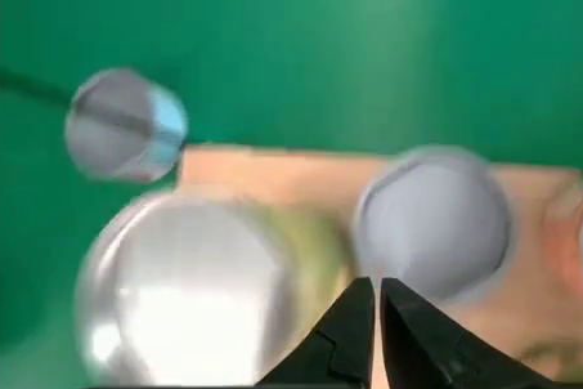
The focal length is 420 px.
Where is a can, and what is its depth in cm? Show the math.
Location: (128, 123)
Endpoints: (122, 178), (130, 69)
Size in the image = √((130 - 122)² + (178 - 69)²) = 109 px
True size ≈ 6.6 cm
Distance = focal length · true size / size in the image = 420 · 6.6 / 109 = 25.4 cm
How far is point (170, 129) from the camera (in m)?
0.261
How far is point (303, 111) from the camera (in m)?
0.259
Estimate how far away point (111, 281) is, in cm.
12.5
